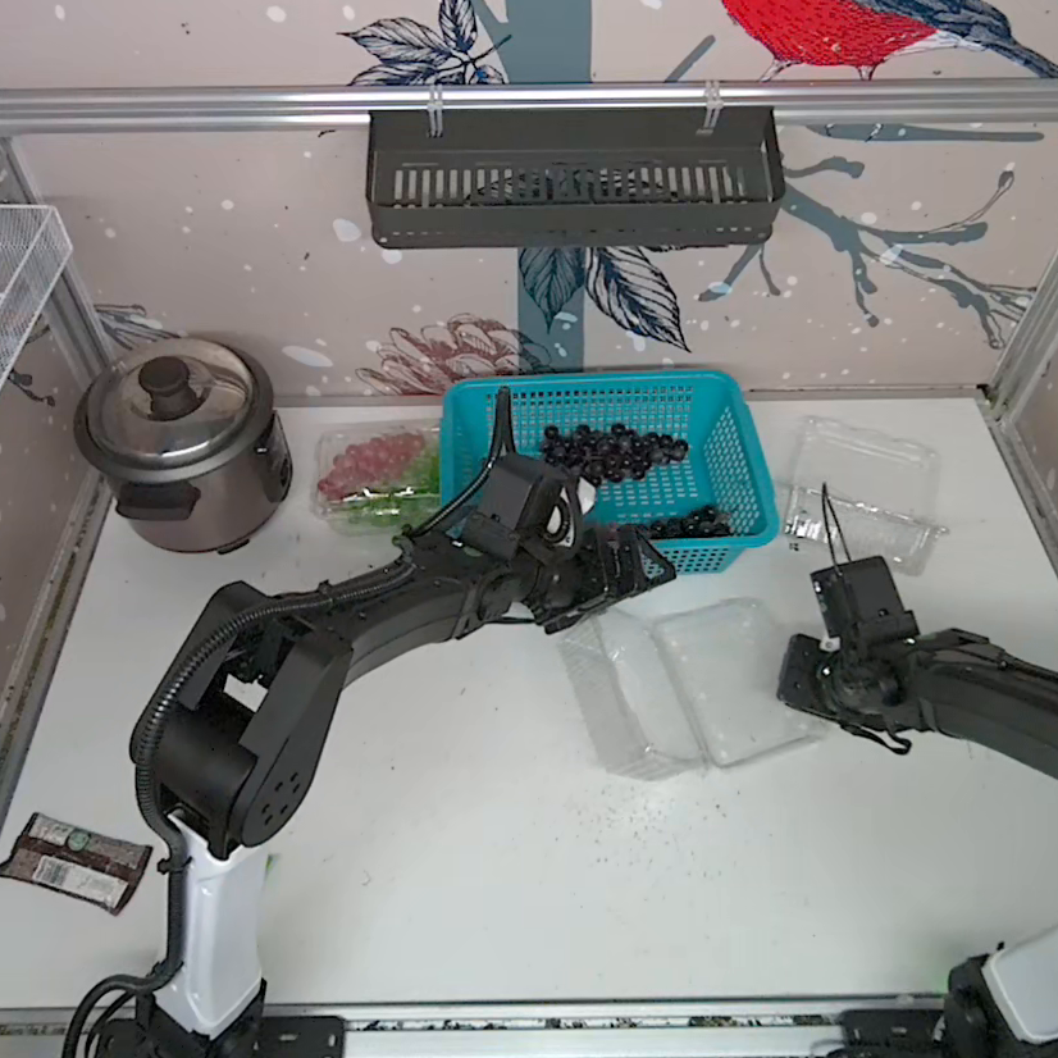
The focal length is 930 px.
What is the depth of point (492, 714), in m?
0.961
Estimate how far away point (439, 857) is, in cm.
86.5
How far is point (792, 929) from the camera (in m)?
0.828
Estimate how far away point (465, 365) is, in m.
1.244
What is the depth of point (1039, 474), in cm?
120.7
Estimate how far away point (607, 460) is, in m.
1.097
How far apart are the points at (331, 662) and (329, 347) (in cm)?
76.8
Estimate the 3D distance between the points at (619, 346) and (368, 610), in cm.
72.3
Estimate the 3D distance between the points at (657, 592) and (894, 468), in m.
0.373
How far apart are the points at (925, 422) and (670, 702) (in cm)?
54.8
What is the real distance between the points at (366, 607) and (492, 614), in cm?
16.5
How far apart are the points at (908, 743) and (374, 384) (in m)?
0.796
